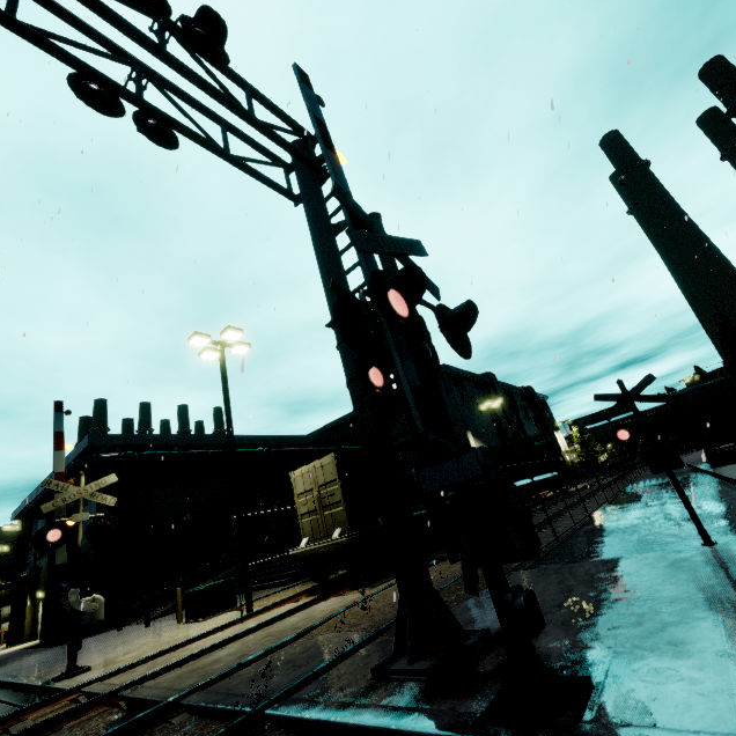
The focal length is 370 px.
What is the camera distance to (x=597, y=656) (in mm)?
3386

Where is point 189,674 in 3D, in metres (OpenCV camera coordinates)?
(-3.19, 5.45, 6.62)

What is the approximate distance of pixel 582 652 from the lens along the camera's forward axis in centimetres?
355

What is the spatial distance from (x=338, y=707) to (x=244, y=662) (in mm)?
3205

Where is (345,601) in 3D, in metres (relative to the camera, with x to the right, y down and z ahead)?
(-0.58, 5.93, 9.45)

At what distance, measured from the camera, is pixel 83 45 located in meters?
4.96

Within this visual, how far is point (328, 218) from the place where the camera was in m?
6.81

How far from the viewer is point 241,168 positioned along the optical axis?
6521 millimetres

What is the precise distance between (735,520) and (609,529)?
265 cm

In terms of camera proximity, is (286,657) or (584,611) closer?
(584,611)

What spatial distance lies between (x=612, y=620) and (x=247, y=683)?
4883mm

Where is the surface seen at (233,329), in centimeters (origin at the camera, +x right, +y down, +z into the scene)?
(-531, -154, 1456)

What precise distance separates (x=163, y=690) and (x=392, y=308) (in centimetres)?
719

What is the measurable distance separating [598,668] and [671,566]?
124 inches

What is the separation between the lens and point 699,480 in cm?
1817

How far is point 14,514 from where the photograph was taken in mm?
33157

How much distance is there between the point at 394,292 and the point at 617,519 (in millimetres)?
12290

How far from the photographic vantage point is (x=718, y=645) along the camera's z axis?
120 inches

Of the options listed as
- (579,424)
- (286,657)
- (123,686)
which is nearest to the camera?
(286,657)

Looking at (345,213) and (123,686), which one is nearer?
(345,213)

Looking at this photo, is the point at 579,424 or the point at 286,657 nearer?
the point at 286,657

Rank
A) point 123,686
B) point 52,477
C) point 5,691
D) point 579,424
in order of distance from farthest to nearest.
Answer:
point 579,424 → point 52,477 → point 5,691 → point 123,686

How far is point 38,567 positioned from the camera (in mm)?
29602
